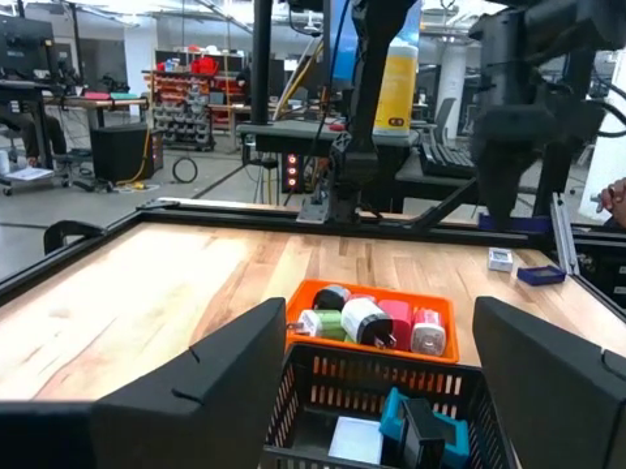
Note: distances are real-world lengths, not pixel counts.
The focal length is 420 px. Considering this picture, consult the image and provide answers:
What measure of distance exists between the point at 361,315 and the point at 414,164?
849 millimetres

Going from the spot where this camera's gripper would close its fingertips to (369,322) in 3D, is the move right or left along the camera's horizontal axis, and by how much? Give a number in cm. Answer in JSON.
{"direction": "right", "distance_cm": 2.7}

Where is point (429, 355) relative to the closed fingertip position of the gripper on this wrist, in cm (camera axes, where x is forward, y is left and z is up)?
(23.0, -7.8, -7.9)

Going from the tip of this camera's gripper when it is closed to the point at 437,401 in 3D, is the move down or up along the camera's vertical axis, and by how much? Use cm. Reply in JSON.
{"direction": "down", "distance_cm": 10.7}

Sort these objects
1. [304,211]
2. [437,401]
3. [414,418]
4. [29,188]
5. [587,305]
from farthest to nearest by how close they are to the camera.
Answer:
1. [29,188]
2. [304,211]
3. [587,305]
4. [437,401]
5. [414,418]

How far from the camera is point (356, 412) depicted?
1.098ft

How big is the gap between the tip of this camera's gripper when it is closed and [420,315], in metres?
0.28

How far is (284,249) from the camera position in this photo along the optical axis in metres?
0.68

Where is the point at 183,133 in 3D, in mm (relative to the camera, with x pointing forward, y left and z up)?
(4515, 1345, 1054)

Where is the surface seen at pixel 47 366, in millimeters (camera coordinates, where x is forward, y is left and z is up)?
(385, 233, -117)

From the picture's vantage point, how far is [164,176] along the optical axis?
425.6 centimetres

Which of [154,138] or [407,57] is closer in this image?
[407,57]

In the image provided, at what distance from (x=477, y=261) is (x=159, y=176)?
4042mm

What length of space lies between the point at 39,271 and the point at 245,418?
57.0 centimetres

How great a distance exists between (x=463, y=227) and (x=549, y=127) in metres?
0.48

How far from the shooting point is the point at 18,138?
4277 mm

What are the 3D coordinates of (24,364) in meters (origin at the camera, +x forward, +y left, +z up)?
(0.386, 0.253, -0.114)

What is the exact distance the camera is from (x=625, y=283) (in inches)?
28.52

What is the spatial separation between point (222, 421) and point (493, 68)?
0.41 metres

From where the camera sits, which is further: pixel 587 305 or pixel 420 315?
pixel 587 305

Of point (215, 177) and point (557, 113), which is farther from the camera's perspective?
point (215, 177)

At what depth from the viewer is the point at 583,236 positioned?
29.02 inches

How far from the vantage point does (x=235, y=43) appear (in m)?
4.52

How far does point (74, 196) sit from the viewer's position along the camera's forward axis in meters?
3.87

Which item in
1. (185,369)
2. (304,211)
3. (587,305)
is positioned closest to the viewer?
(185,369)

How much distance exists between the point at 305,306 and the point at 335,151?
0.36m

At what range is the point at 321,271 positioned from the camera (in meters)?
0.61
